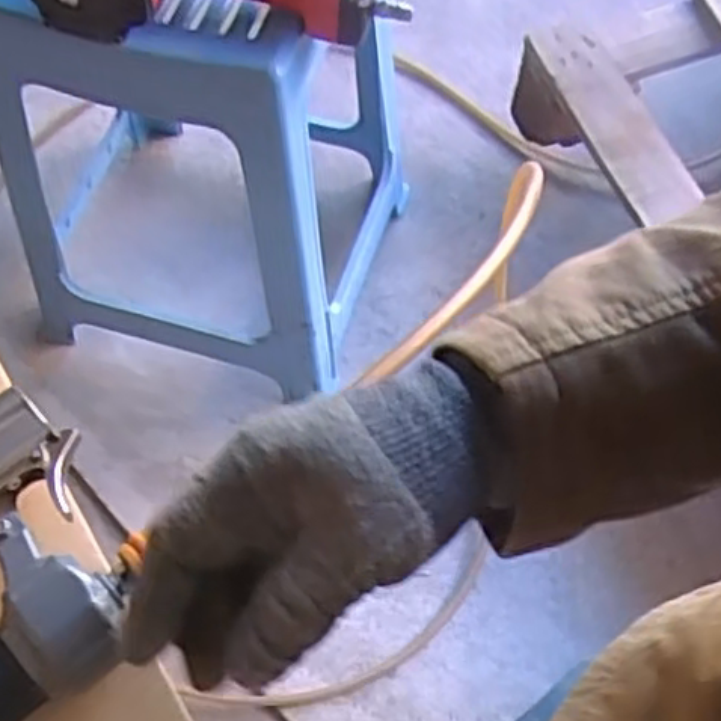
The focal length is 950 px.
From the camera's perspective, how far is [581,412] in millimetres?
331

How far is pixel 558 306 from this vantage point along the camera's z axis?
34.9cm

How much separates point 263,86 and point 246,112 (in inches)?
1.18

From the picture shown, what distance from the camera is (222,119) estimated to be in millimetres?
827

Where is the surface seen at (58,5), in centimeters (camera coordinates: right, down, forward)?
(-23.1, -26.6, 77.0)

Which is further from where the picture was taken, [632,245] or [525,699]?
[525,699]

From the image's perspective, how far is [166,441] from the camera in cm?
112.7

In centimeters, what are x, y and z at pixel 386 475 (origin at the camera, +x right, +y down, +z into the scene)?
(0.9, 4.0, 31.8)

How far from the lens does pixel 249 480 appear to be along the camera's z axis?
32.1cm

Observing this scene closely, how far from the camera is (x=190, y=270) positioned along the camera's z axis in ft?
3.816

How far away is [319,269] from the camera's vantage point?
3.281 ft

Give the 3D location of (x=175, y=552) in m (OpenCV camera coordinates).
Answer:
(-0.064, 0.067, 0.323)

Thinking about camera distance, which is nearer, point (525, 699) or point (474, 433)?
point (474, 433)

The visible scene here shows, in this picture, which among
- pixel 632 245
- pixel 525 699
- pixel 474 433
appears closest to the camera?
pixel 474 433

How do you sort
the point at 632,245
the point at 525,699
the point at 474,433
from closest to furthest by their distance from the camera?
1. the point at 474,433
2. the point at 632,245
3. the point at 525,699

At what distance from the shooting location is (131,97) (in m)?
0.826

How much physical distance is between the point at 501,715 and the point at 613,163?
2.019 ft

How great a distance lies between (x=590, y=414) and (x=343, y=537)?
0.317 ft

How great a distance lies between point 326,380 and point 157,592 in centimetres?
78.6

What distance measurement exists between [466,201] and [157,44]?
58.5 cm

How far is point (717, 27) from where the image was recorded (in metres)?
1.166

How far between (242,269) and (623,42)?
513mm
